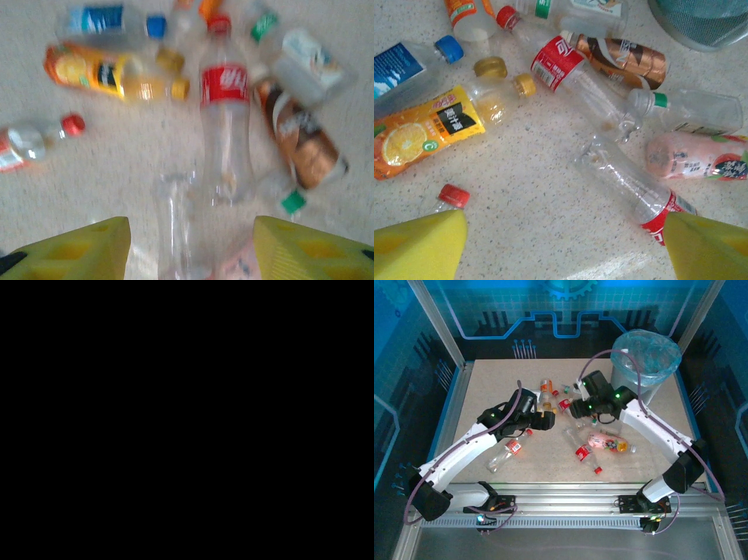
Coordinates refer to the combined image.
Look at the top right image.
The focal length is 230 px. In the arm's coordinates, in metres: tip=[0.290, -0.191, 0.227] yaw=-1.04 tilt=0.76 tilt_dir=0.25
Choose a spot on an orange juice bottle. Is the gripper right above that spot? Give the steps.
Orange juice bottle: at (426, 131)
Where the gripper would land: (522, 205)
Error right in the picture ~ -0.108 m
Error up in the picture ~ 0.076 m
Picture right, in the arm's axes = (cos(yaw), sin(yaw)) = (cos(-1.04), sin(-1.04)) = (0.506, -0.862)
Picture up, in the arm's axes = (-sin(yaw), cos(yaw)) = (0.862, 0.506)
Move = error right * picture right + error up * picture up = -0.108 * (0.506, -0.862) + 0.076 * (0.862, 0.506) = (0.011, 0.132) m
Goal = tip + move = (0.290, -0.191) + (0.011, 0.132) = (0.301, -0.059) m
Length of the move = sqrt(0.011**2 + 0.132**2) = 0.132 m
Lined up (within 0.02 m)? 0.132 >= 0.02, so no
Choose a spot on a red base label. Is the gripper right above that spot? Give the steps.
Red base label: at (658, 222)
Where the gripper would land: (522, 205)
Error right in the picture ~ 0.160 m
Error up in the picture ~ -0.018 m
Picture right, in the arm's axes = (cos(yaw), sin(yaw)) = (cos(-1.04), sin(-1.04)) = (0.506, -0.862)
Picture up, in the arm's axes = (-sin(yaw), cos(yaw)) = (0.862, 0.506)
Move = error right * picture right + error up * picture up = 0.160 * (0.506, -0.862) + (-0.018) * (0.862, 0.506) = (0.065, -0.147) m
Goal = tip + move = (0.290, -0.191) + (0.065, -0.147) = (0.355, -0.338) m
Length of the move = sqrt(0.065**2 + (-0.147)**2) = 0.161 m
Lined up (within 0.02 m)? 0.161 >= 0.02, so no
